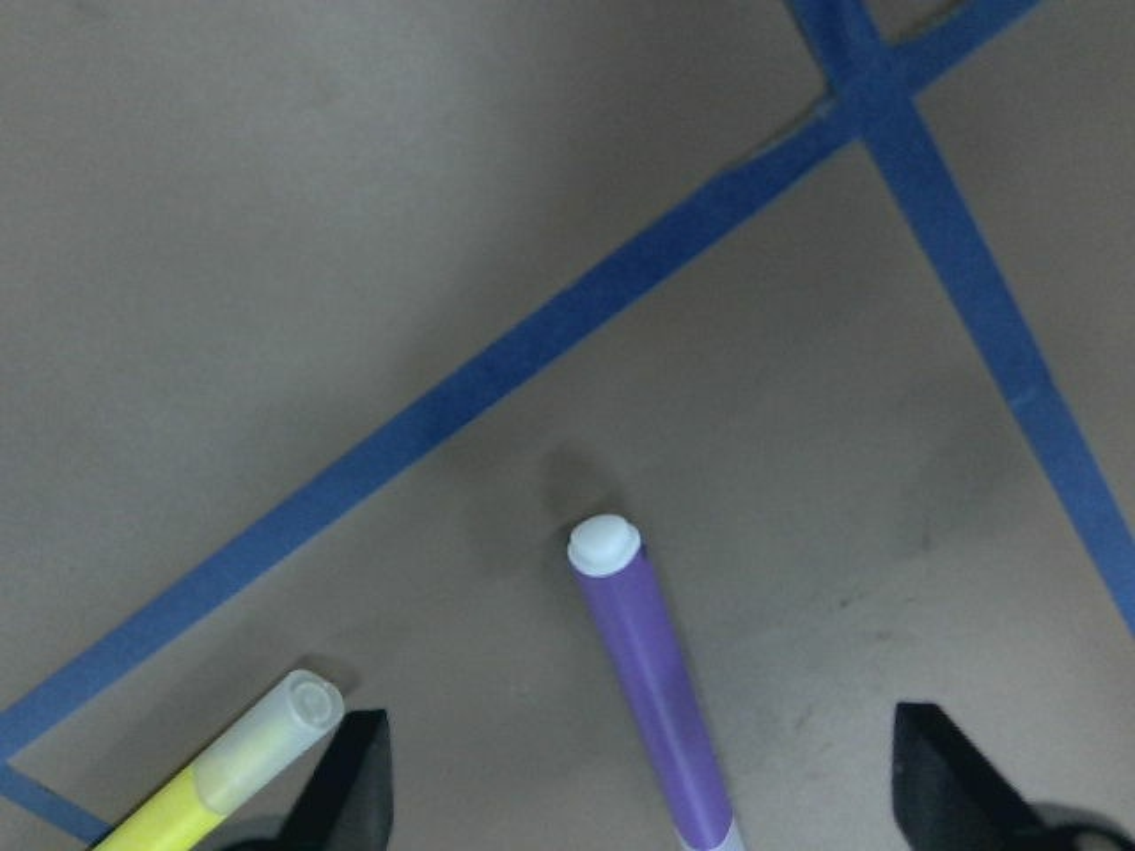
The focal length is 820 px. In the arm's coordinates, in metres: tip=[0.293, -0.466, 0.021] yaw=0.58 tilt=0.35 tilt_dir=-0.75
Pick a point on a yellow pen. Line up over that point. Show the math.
Yellow pen: at (297, 713)
Where the gripper would land: (622, 656)
Error right in the image ≈ -0.070 m
Error up in the image ≈ -0.009 m
Image right, in the arm's axes = (cos(yaw), sin(yaw)) = (cos(0.58), sin(0.58)) = (0.836, 0.548)
Image up, in the arm's axes = (-sin(yaw), cos(yaw)) = (-0.548, 0.836)
Move = error right × image right + error up × image up = -0.070 × (0.836, 0.548) + (-0.009) × (-0.548, 0.836) = (-0.054, -0.046) m
Goal = tip + move = (0.293, -0.466) + (-0.054, -0.046) = (0.239, -0.512) m
Length of the move = √((-0.054)² + (-0.046)²) = 0.071 m
Lined up before the move (within 0.02 m)? 0.071 ≥ 0.02, so no
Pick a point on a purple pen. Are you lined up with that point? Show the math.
Purple pen: at (605, 550)
Where the gripper would land: (622, 656)
Error right in the image ≈ -0.004 m
Error up in the image ≈ 0.029 m
Image right, in the arm's axes = (cos(yaw), sin(yaw)) = (cos(0.58), sin(0.58)) = (0.836, 0.548)
Image up, in the arm's axes = (-sin(yaw), cos(yaw)) = (-0.548, 0.836)
Move = error right × image right + error up × image up = -0.004 × (0.836, 0.548) + 0.029 × (-0.548, 0.836) = (-0.019, 0.022) m
Goal = tip + move = (0.293, -0.466) + (-0.019, 0.022) = (0.274, -0.444) m
Length of the move = √((-0.019)² + 0.022²) = 0.029 m
Lined up (within 0.02 m)? 0.029 ≥ 0.02, so no
